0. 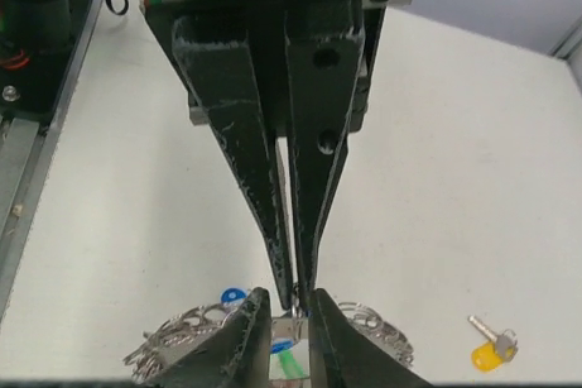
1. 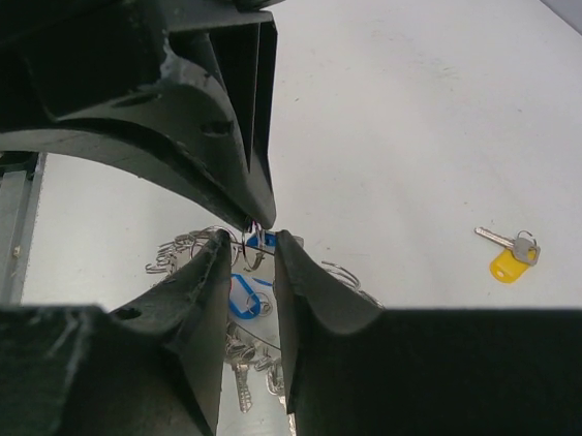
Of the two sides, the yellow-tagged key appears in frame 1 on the right.
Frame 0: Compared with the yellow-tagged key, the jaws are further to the left in the image.
